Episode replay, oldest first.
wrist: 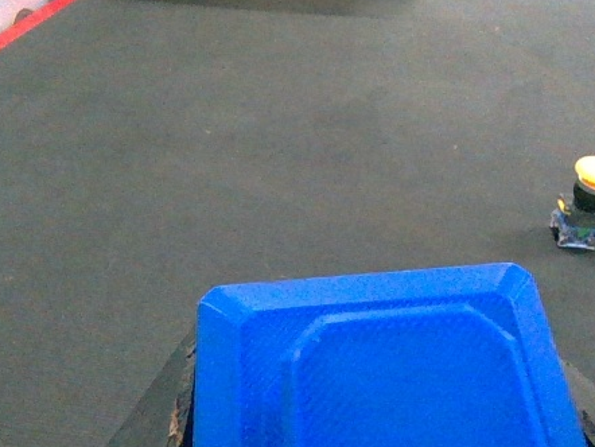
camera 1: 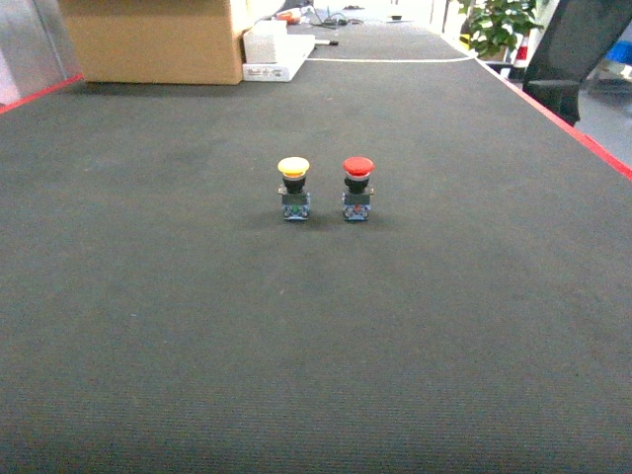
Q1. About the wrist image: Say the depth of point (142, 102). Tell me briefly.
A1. It's roughly 68.2 centimeters from the lens.

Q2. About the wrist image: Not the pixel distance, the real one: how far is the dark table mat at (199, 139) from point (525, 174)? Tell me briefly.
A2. They're about 35.7 centimeters apart.

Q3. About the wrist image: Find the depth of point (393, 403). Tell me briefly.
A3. Roughly 6.5 centimeters from the viewpoint.

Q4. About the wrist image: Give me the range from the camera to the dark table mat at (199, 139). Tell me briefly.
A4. Roughly 61.5 centimeters.

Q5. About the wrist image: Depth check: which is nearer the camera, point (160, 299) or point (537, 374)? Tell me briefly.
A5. It's point (537, 374).

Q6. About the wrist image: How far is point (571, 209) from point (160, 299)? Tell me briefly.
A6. Best guess: 34.6 centimeters.

